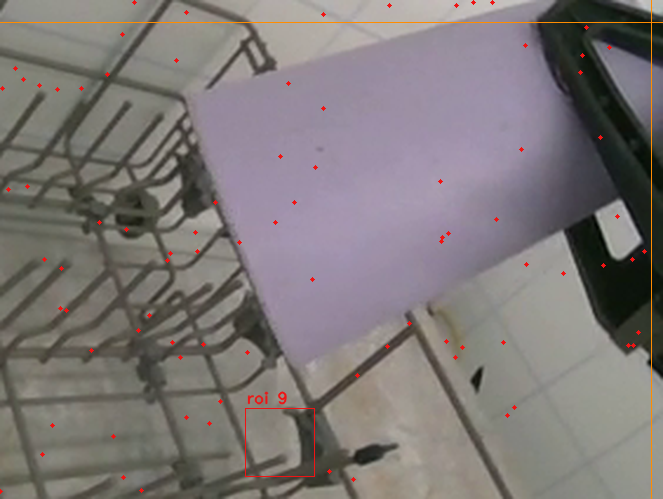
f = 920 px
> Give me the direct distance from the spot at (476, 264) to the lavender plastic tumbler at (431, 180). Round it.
3 cm
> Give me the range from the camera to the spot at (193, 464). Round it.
51 cm
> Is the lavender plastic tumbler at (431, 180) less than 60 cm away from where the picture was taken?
yes
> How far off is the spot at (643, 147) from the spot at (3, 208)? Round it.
42 cm
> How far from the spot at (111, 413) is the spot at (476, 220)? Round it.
32 cm
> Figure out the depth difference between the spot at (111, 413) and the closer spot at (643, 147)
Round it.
28 cm
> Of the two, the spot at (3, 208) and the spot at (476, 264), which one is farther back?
the spot at (3, 208)
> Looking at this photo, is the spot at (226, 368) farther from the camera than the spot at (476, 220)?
yes
